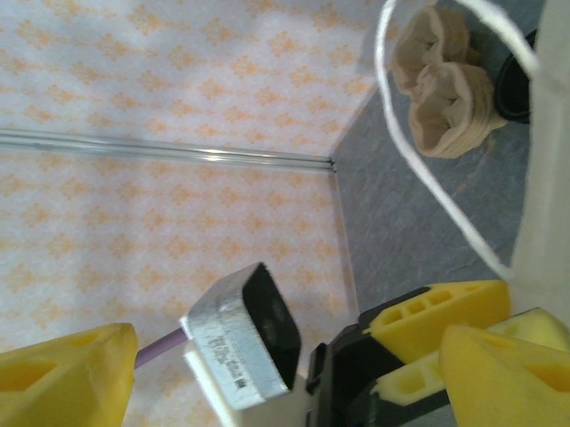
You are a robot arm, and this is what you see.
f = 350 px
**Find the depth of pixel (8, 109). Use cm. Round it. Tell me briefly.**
Somewhere near 75 cm.

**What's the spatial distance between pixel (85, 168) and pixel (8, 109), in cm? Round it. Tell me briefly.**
Just about 19 cm.

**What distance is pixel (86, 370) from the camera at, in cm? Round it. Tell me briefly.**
7 cm, roughly.

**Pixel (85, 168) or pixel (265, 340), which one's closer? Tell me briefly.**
Pixel (265, 340), it seems.

